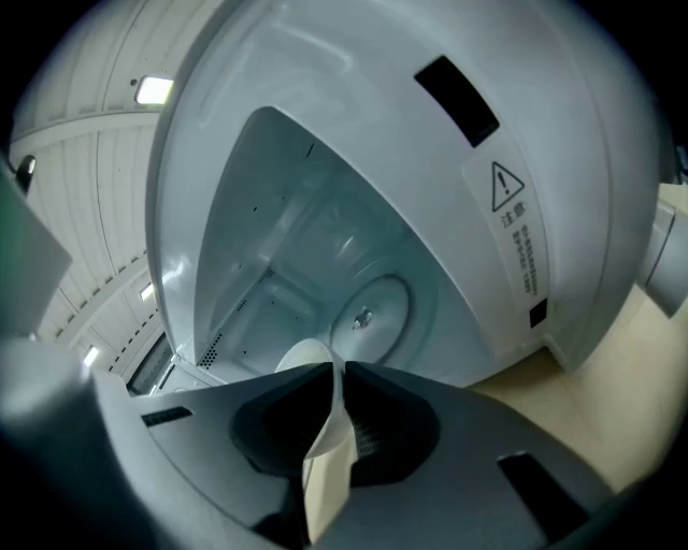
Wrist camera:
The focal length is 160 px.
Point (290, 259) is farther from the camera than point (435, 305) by 20 cm.
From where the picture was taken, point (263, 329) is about 29 cm away.
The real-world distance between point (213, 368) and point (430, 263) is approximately 34 cm.
